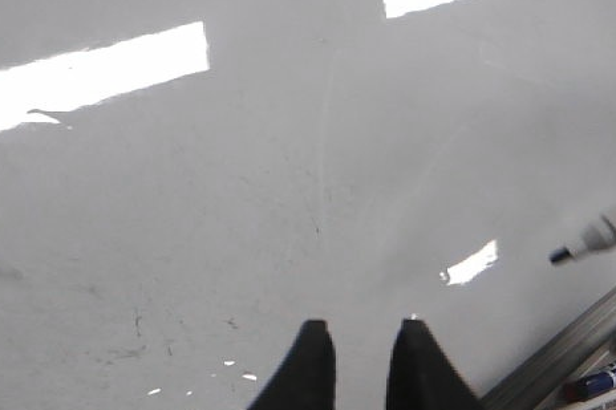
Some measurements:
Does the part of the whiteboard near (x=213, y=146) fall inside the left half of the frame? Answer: yes
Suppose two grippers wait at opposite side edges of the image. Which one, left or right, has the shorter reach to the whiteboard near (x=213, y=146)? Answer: left
